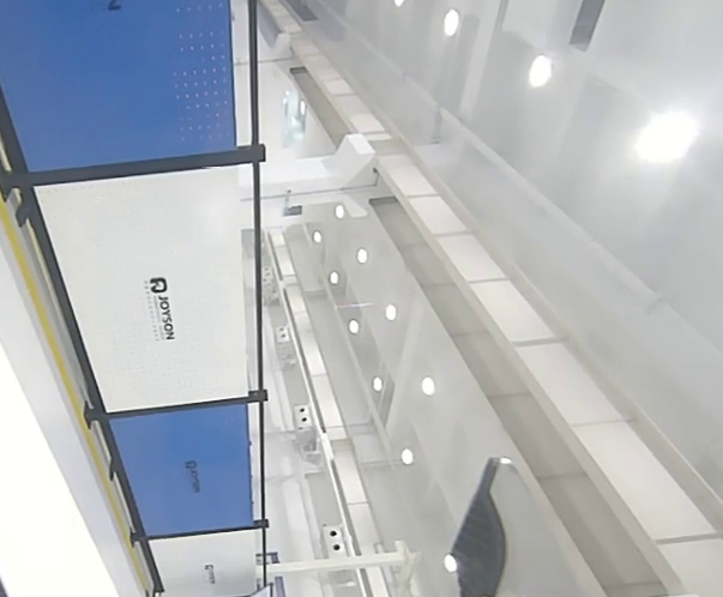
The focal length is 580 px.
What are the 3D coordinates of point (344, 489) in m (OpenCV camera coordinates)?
(-0.124, 1.983, 5.644)

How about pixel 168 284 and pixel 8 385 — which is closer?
pixel 8 385

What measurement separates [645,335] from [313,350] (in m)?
3.580

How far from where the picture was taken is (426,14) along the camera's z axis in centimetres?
604.2

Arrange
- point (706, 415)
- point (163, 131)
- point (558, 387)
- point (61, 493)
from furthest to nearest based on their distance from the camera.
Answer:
point (558, 387)
point (706, 415)
point (163, 131)
point (61, 493)

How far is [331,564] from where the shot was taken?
15.738 ft

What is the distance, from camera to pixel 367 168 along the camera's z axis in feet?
20.035

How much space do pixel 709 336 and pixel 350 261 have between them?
3.849 metres

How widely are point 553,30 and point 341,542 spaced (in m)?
4.324

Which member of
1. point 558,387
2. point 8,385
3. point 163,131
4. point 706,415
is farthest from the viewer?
point 558,387

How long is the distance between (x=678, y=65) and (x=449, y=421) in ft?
9.229

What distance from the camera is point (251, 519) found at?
10.166ft

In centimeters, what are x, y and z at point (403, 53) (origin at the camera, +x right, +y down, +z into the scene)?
(32.2, -236.5, 641.1)

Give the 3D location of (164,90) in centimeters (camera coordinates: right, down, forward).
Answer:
(-74.7, -79.0, 217.5)

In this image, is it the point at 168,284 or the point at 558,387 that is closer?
the point at 168,284

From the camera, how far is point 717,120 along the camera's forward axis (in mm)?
3515

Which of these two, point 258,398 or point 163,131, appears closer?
point 163,131

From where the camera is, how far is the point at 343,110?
21.567 ft

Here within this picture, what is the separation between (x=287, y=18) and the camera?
7.605 metres

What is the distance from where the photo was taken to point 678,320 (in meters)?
3.673

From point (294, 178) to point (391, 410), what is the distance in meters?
2.571

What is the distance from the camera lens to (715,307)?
3.480 metres

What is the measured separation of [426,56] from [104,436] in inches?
192.17
